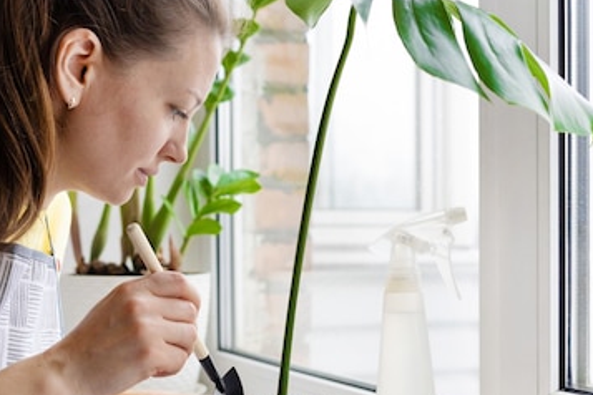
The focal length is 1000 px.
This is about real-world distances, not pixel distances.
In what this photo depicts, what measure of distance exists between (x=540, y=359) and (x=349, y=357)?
1.68 ft

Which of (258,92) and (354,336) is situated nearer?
(354,336)

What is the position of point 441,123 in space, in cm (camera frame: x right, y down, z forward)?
(18, -9, 128)

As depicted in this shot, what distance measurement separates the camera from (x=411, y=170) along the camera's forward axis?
1364 mm

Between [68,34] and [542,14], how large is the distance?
1.49 feet

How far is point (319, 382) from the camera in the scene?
1.40 metres

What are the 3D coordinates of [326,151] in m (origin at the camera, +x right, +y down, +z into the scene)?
(0.05, -0.07, 1.55)

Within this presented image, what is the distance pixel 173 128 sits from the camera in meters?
1.01

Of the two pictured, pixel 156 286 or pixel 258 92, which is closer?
pixel 156 286

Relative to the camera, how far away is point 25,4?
3.12 feet

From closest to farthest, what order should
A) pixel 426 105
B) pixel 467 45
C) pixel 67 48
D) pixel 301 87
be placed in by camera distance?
pixel 467 45 → pixel 67 48 → pixel 426 105 → pixel 301 87

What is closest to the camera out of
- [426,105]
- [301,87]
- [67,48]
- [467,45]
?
[467,45]

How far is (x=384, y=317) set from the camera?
3.16 ft

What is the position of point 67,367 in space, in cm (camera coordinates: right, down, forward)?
(-19, 14, 80)

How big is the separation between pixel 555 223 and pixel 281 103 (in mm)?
781

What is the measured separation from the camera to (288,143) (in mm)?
1660

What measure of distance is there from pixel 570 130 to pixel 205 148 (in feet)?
3.81

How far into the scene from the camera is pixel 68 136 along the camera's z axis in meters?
0.98

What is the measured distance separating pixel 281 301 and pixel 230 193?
9.8 inches

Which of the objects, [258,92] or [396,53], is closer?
[396,53]

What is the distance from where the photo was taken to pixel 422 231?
0.96m

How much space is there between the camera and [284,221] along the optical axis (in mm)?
1652

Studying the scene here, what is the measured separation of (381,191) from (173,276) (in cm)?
63
